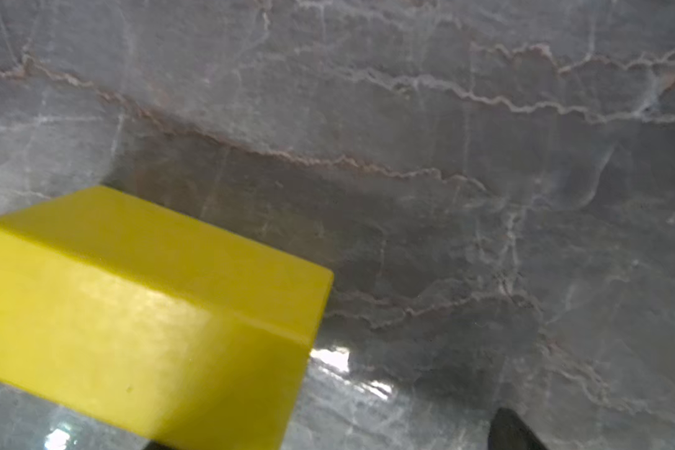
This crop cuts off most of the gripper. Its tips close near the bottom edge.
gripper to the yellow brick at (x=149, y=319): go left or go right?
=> The yellow brick at (x=149, y=319)? left.
